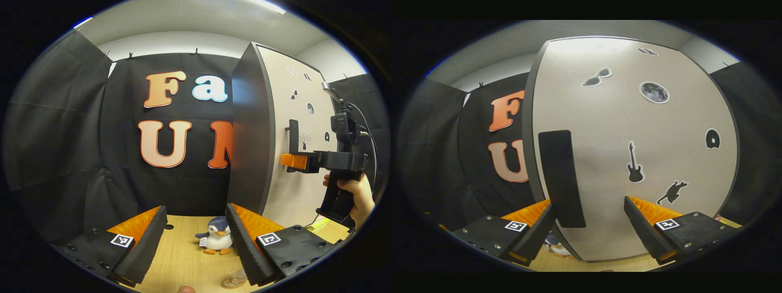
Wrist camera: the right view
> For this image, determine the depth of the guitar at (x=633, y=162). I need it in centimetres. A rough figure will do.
Looks like 15 cm.
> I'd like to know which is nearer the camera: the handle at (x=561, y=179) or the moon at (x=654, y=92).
I'd say the handle.
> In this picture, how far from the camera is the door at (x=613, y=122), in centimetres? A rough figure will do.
The depth is 16 cm.
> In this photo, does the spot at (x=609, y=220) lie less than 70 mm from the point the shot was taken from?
No
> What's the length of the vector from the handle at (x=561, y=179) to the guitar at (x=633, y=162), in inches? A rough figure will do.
About 4 in.
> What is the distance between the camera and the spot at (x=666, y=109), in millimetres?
The camera is 153 mm from the spot at (x=666, y=109).
